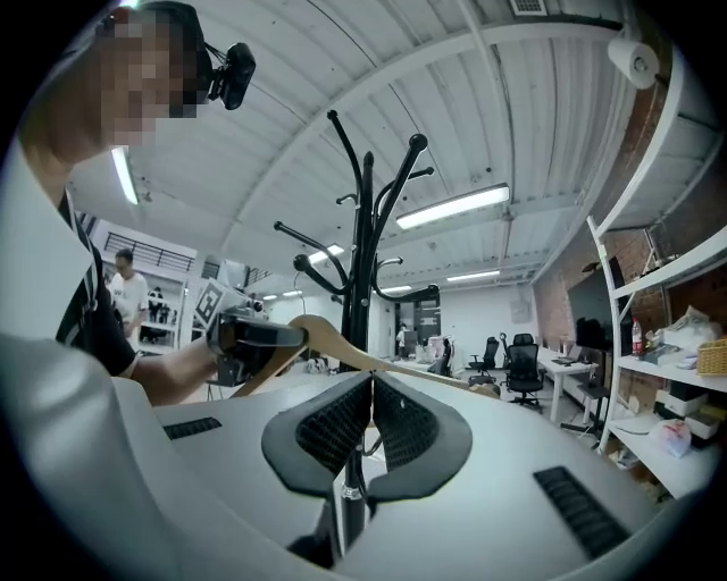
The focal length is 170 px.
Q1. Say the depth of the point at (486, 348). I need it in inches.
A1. About 143.7 inches

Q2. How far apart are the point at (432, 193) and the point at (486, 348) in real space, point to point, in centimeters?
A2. About 385.3 centimeters

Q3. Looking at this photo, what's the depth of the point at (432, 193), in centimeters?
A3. About 184.9 centimeters

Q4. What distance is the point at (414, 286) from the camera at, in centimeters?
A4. About 461.0 centimeters

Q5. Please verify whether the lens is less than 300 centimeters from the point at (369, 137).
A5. Yep

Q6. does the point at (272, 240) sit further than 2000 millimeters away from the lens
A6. Yep

